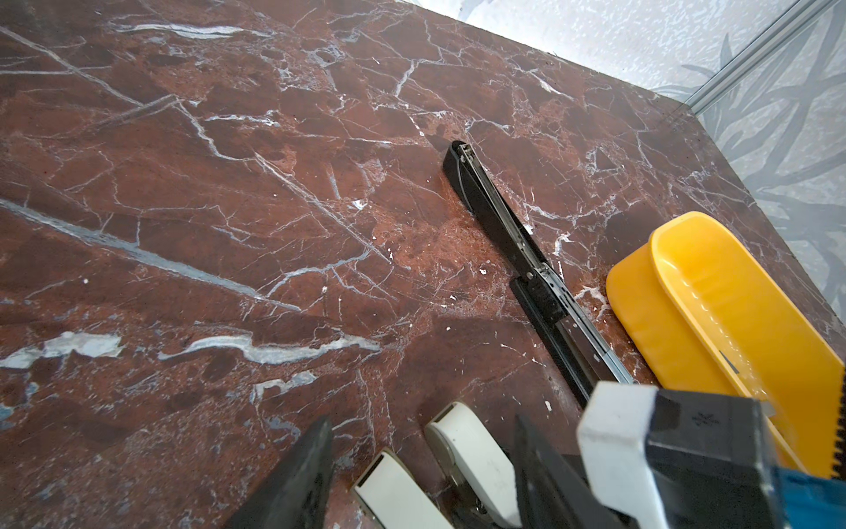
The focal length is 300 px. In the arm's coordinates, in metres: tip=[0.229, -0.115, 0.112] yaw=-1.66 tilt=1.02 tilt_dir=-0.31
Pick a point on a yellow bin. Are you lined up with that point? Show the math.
Yellow bin: at (721, 335)
Spot straight below the gripper: (361, 439)
Offset right in the image ~ 0.393 m
Offset up in the image ~ 0.092 m
Image right, in the arm's axes = (cos(yaw), sin(yaw)) = (cos(-1.66), sin(-1.66)) = (-0.089, -0.996)
Image up, in the arm's axes = (-sin(yaw), cos(yaw)) = (0.996, -0.089)
Move = offset right * image right + offset up * image up = 0.393 * (-0.089, -0.996) + 0.092 * (0.996, -0.089) = (0.057, -0.400) m
Goal = tip + move = (0.229, -0.115) + (0.057, -0.400) = (0.286, -0.515) m
Distance to move = sqrt(0.057**2 + (-0.400)**2) = 0.404 m
Lined up (within 0.02 m)? 0.404 >= 0.02, so no
